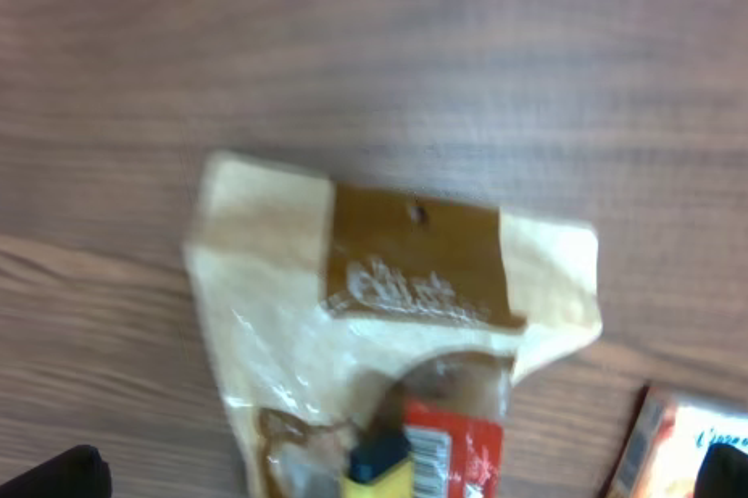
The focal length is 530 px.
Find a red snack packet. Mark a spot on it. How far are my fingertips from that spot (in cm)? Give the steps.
Where the fingertips would meet: at (382, 477), depth ~ 9.5 cm
Red snack packet: at (455, 440), depth ~ 17.8 cm
Ahead = object depth - fingertip depth = 17.8 - 9.5 = 8.3 cm
Right of the fingertips ~ 2.4 cm
Down from the fingertips ~ 1.7 cm
Distance = sqrt(ahead**2 + right**2 + down**2) = sqrt(8.3**2 + 2.4**2 + 1.7**2) = 8.8 cm
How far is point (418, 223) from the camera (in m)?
0.20
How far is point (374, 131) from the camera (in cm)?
21.1
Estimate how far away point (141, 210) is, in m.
0.21
